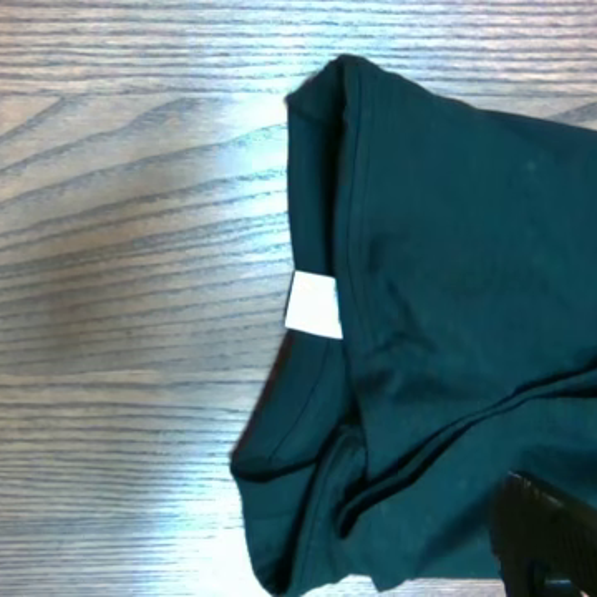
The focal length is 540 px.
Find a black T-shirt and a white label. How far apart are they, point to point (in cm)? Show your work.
Black T-shirt: pixel (539, 247), depth ~ 23.5 cm
White label: pixel (314, 291), depth ~ 24.2 cm
Gap across the image ~ 10.0 cm
Depth gap = 24.2 - 23.5 = 0.7 cm
Straight-line distance = sqrt(gap across the image**2 + depth gap**2) = sqrt(10.0**2 + 0.7**2) = 10.0 cm
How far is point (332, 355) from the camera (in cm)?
24.3
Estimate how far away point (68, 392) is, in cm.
24.6
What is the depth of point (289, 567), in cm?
26.0
